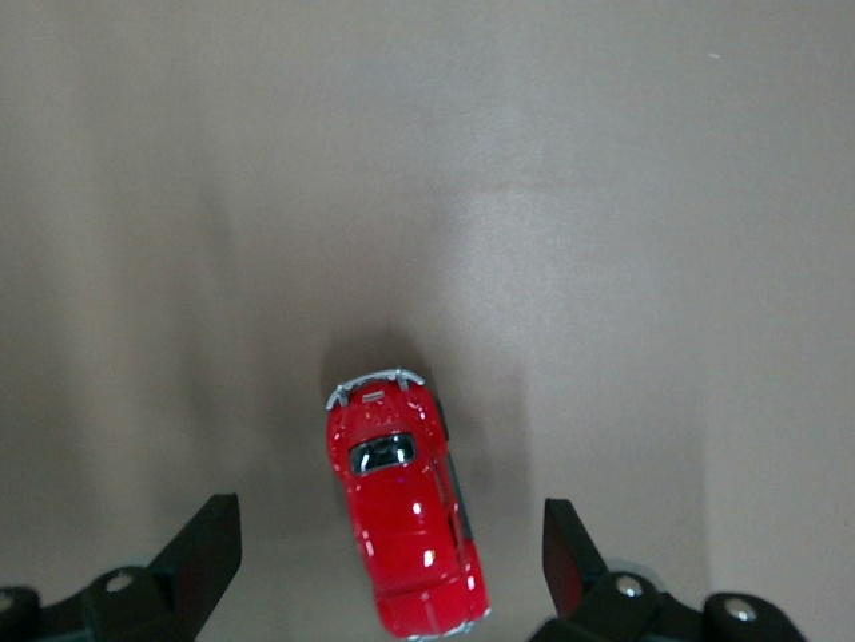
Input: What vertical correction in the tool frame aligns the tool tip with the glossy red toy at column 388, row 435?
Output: 2.0 cm up.
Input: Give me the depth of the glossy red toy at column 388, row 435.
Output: 17.7 cm.
